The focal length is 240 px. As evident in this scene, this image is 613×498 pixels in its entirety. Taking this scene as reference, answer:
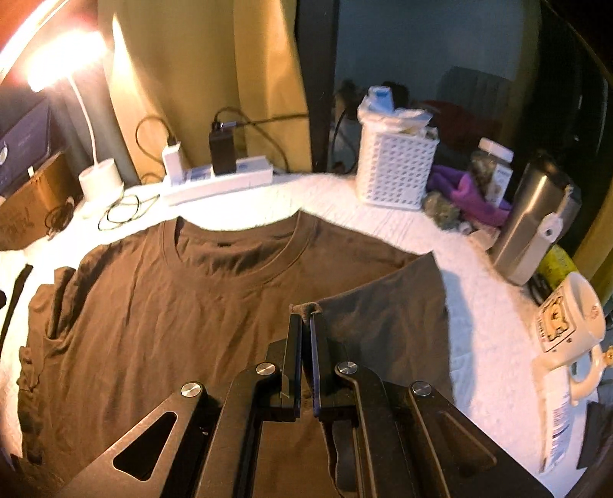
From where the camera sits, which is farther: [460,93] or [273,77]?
[460,93]

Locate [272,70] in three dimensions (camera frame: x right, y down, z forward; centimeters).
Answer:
(-4.4, -26.2, 24.2)

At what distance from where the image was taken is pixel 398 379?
15.5 cm

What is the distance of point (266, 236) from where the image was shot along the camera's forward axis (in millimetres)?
265

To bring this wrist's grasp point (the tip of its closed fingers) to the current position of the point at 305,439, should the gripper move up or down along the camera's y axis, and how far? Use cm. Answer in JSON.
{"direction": "down", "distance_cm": 8.8}

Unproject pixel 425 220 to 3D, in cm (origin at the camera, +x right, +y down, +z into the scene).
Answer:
(17.6, -6.1, 30.9)

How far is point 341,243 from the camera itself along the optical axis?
0.840 ft

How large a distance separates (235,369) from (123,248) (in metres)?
0.230

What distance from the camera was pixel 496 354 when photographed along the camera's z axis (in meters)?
0.165

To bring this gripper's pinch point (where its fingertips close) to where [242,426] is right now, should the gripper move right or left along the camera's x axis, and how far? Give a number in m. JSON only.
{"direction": "left", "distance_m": 0.018}

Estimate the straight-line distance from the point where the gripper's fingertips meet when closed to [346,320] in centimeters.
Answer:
6.5

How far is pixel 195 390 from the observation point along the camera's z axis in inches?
2.48

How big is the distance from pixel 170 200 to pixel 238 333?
258 millimetres

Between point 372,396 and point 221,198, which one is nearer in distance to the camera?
point 372,396

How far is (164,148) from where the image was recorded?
30.0cm

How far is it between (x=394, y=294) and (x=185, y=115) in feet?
1.288

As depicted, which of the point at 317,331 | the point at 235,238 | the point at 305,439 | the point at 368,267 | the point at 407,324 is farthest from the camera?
the point at 235,238

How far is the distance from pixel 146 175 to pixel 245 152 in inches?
8.39

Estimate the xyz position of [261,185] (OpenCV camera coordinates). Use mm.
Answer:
(-70, -123, 361)

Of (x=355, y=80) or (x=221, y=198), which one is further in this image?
(x=355, y=80)

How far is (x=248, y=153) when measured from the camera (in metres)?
0.385

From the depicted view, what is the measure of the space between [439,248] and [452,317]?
0.341 feet

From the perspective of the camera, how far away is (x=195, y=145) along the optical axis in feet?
1.105

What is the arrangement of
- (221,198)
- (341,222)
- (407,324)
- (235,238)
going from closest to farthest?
(407,324), (235,238), (341,222), (221,198)

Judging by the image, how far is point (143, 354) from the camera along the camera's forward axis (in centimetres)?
16.3

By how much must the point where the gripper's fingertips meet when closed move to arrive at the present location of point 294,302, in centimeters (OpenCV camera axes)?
(-1.1, 0.0, 8.1)
